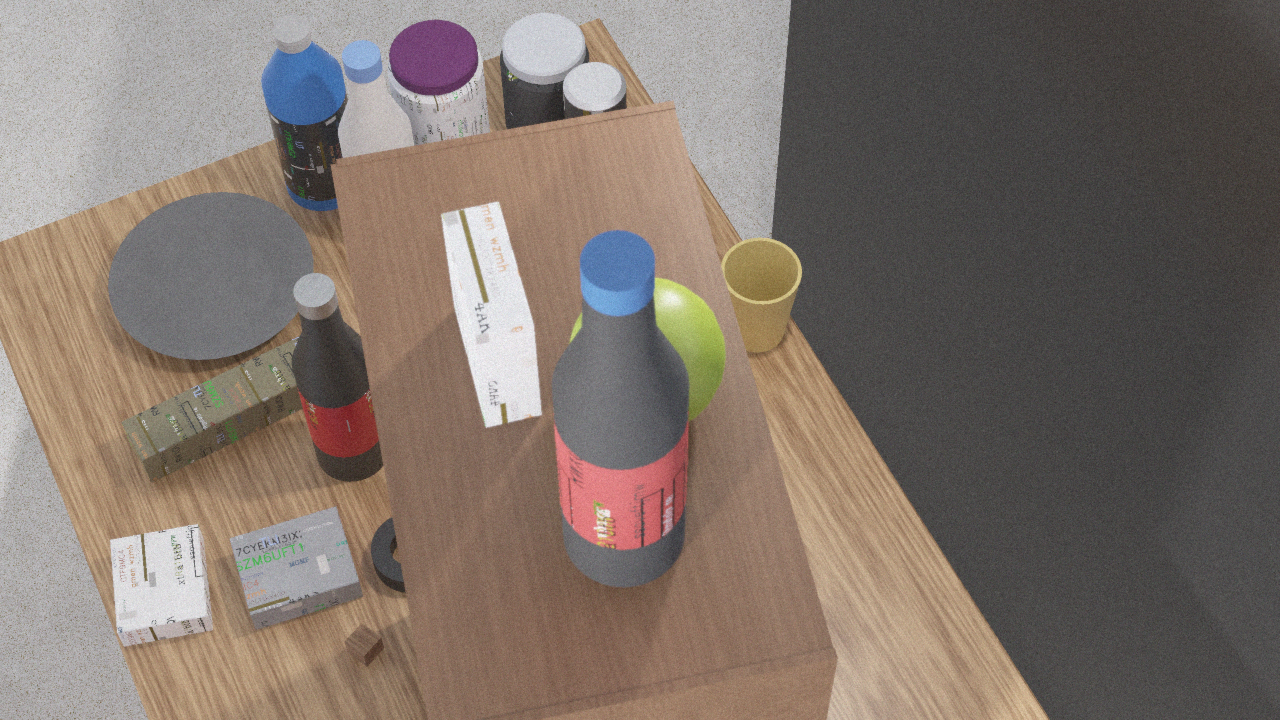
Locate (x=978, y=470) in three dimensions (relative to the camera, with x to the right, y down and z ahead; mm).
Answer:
(344, 112, 2098)

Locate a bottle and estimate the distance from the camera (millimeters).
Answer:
(621, 422), 874 millimeters

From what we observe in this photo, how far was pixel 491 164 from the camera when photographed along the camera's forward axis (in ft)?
3.731

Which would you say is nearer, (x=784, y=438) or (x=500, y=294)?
(x=500, y=294)

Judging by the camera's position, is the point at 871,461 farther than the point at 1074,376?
No

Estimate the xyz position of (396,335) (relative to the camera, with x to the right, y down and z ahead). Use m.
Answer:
(-0.127, -0.013, 1.077)

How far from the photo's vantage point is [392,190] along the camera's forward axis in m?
1.128

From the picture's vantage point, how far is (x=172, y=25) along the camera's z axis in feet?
9.428

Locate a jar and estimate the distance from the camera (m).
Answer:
(538, 67), 1.760 m

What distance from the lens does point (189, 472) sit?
5.504ft

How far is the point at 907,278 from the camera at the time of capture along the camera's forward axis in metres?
2.075

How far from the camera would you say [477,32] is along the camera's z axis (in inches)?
112.75

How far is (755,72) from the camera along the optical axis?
111.13 inches

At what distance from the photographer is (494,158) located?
1140mm

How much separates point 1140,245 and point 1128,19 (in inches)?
7.76

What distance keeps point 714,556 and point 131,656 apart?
2.415 ft

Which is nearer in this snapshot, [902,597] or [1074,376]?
[902,597]

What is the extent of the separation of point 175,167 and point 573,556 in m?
1.870

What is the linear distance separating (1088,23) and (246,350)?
727 mm
